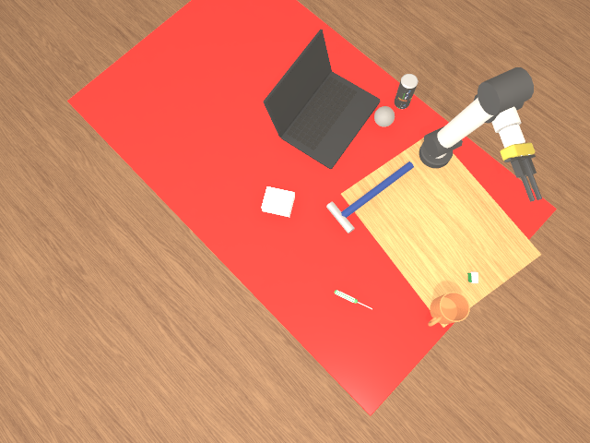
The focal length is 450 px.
Operator: Please report the distance between the lens and the mug near <450, 308>. Report lengths in metres.
Robot: 1.35m
Operator: Could you work out the distance between the ball near <384, 116> and the surface at <336, 149>, in metres?
Robot: 0.19m
Operator: please estimate depth for the surface at <359, 125>
Report lengths in metres.
Robot: 1.52m
Operator: If I'm looking through this camera, how far away is the laptop near <318, 106>, in metres?
Robot: 1.54m
